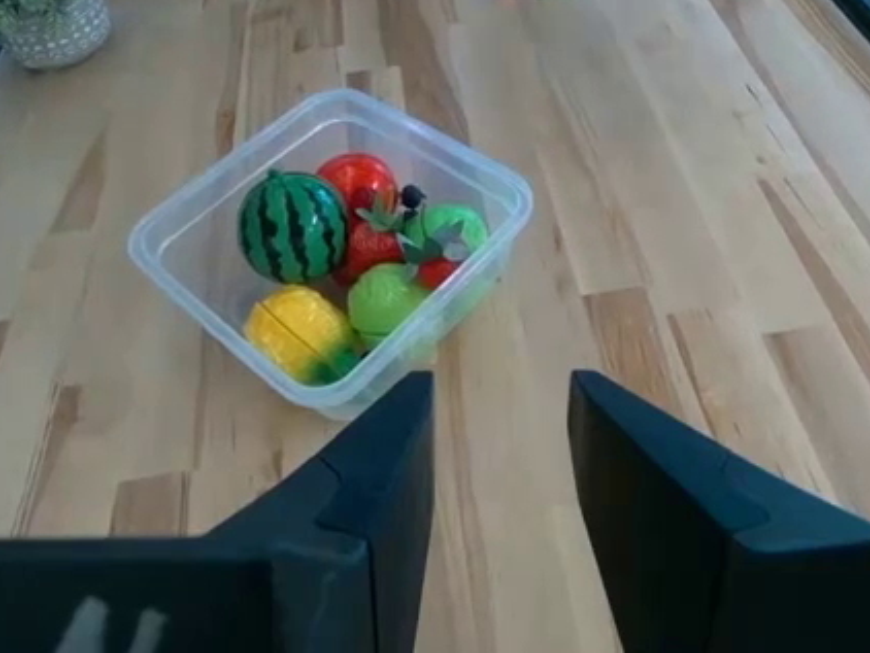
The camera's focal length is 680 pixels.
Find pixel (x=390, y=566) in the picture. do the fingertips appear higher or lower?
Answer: Higher.
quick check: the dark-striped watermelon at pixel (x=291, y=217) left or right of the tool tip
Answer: Left.
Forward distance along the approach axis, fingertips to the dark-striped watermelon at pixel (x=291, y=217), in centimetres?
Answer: 26.2 centimetres.
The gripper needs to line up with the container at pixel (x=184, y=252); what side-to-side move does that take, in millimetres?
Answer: 169 millimetres to the left.
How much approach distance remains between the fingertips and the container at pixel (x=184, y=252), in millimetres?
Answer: 287 millimetres.
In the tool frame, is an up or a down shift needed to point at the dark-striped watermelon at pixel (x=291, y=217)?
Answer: Down.
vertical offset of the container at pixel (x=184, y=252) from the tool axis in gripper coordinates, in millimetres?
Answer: 69 millimetres down.
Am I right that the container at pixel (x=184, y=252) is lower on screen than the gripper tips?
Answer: No.
